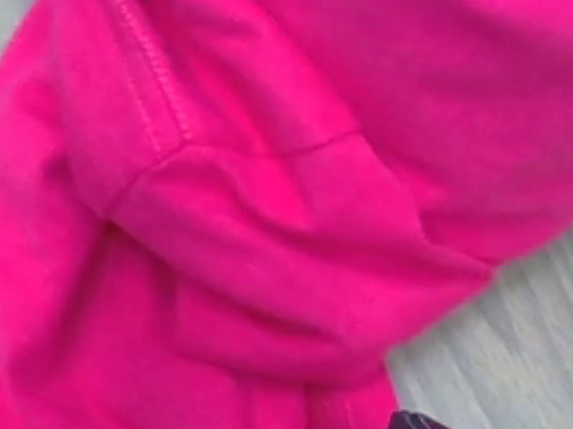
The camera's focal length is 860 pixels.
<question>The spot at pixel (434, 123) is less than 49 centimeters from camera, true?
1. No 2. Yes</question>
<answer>2.</answer>
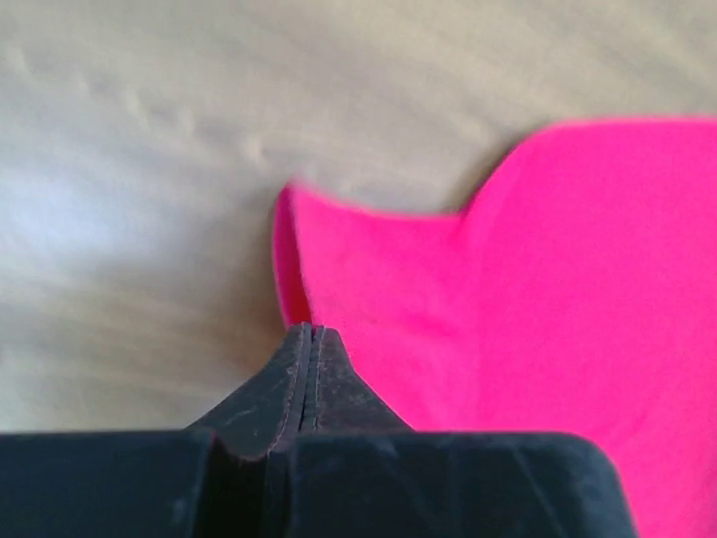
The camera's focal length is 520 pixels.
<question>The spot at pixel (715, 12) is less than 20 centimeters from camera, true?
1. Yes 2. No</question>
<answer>2.</answer>
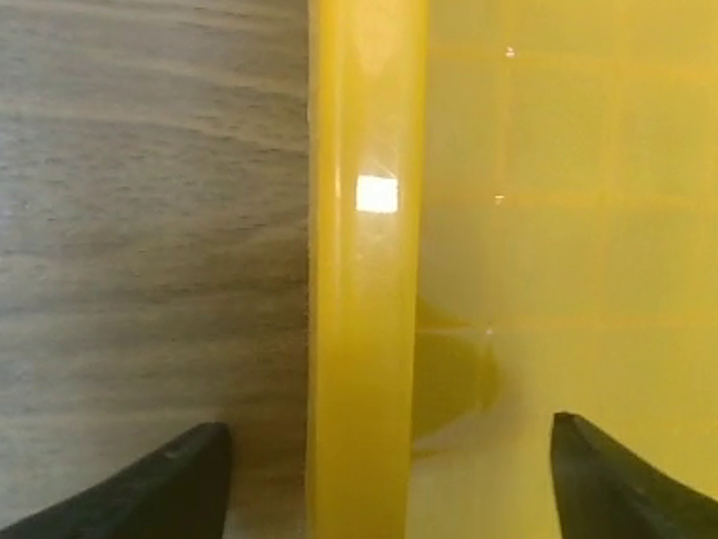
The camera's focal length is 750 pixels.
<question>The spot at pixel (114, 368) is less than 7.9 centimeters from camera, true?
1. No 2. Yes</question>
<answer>1.</answer>
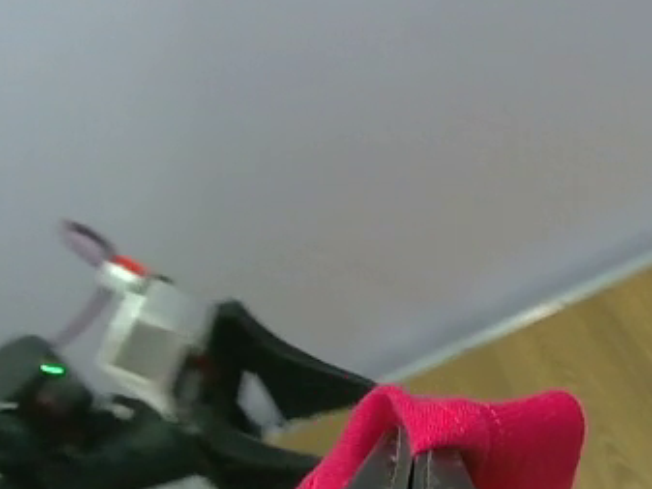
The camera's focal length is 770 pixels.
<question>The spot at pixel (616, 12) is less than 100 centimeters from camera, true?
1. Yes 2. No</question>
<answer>1.</answer>
